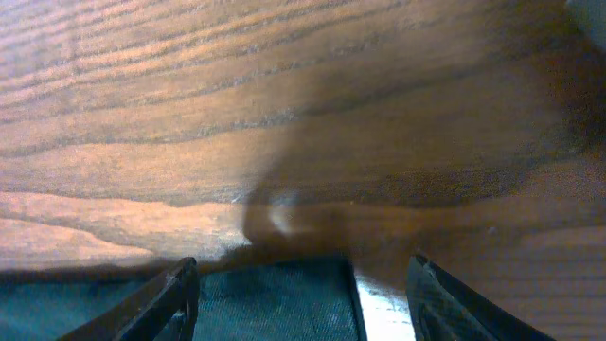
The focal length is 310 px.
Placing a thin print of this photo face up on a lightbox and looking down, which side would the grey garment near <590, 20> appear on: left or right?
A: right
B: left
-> A
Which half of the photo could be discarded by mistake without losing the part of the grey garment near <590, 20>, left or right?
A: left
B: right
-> A
